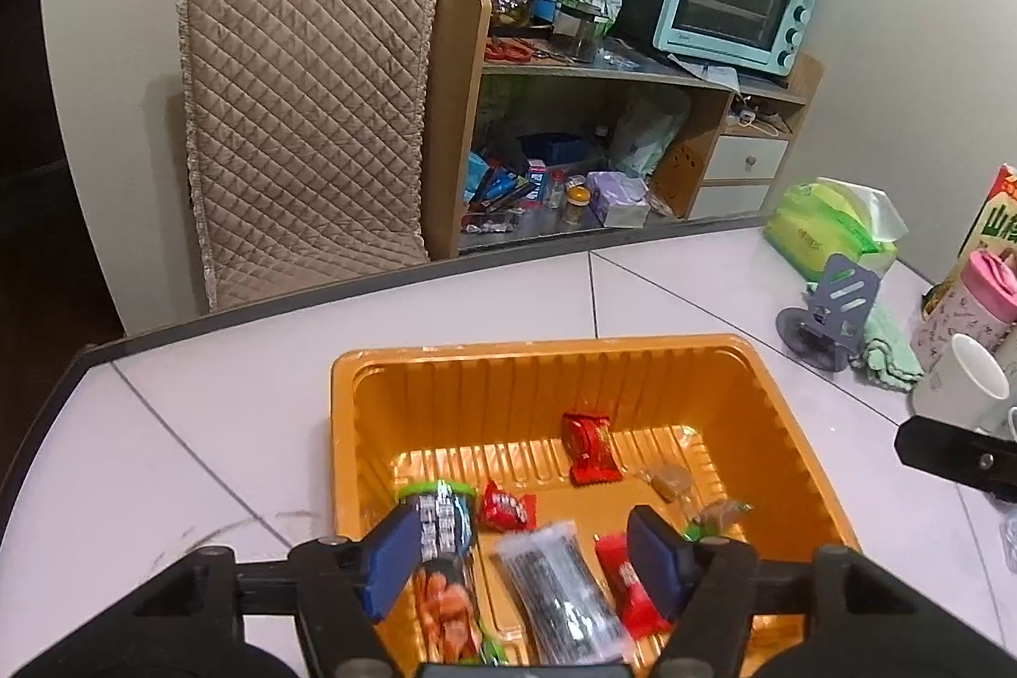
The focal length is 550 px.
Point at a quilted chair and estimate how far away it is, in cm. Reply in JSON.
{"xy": [305, 130], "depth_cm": 81.8}
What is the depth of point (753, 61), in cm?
103.5
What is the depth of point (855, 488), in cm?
38.2
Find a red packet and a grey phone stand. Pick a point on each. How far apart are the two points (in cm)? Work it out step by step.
Red packet: pixel (589, 448), depth ≈ 34.1 cm
Grey phone stand: pixel (831, 318), depth ≈ 44.4 cm
Difference in the image plane ≈ 25.9 cm
Depth difference = 44.4 − 34.1 = 10.3 cm
Straight-line distance = √(difference in the image plane² + depth difference²) = √(25.9² + 10.3²) = 27.9 cm
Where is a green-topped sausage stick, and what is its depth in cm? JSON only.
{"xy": [442, 565], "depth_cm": 26.8}
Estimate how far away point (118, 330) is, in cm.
122.6
